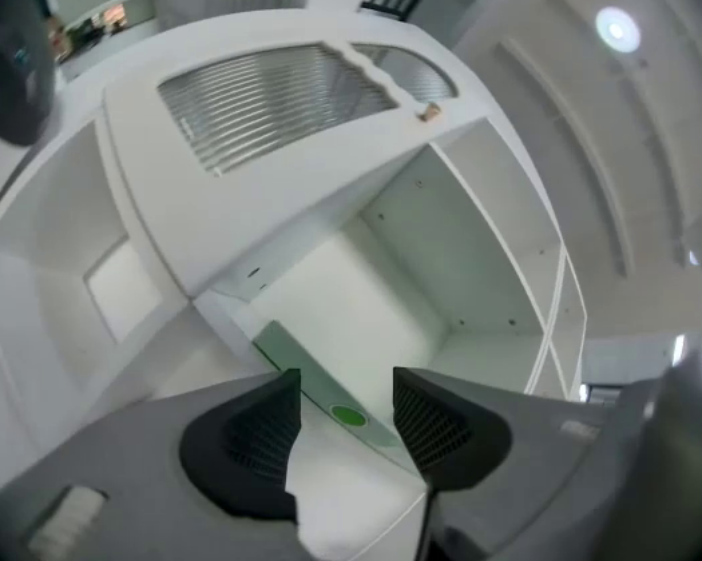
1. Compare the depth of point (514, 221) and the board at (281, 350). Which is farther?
Point (514, 221).
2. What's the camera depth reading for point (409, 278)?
Around 0.476 m.
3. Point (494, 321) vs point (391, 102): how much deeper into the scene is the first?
Around 0.152 m.
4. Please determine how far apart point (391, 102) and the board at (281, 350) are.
Around 0.308 m.
